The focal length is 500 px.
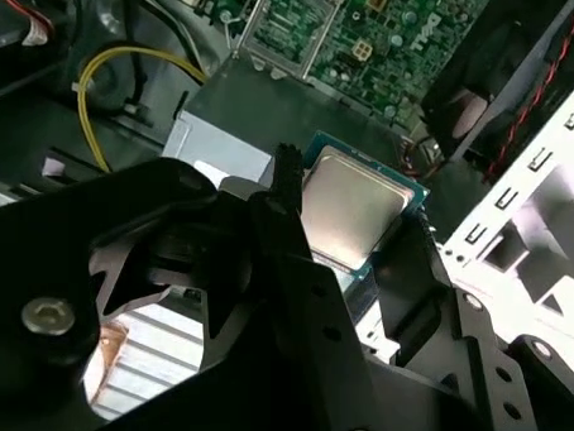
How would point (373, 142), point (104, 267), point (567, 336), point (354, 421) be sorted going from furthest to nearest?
point (567, 336), point (373, 142), point (104, 267), point (354, 421)

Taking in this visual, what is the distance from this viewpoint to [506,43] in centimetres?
23.9

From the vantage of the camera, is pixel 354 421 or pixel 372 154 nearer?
pixel 354 421

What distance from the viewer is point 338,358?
0.074 meters

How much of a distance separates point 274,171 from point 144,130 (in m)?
0.295

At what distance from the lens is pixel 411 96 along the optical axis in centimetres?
36.1

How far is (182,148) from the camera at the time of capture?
24.2 cm

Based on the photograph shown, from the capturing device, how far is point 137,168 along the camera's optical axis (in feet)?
0.340

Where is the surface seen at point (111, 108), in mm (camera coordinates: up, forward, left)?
(83, 396, 135)

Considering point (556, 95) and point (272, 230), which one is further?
point (556, 95)

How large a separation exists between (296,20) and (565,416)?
305 millimetres

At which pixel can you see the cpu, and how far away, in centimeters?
(352, 207), 14.8 centimeters

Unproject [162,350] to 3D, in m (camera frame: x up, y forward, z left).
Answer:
(-0.144, 0.532, 0.132)

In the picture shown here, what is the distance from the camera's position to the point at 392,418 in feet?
0.250

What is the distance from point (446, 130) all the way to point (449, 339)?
0.180m

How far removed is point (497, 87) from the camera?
0.239m

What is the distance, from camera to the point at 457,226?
0.771 ft
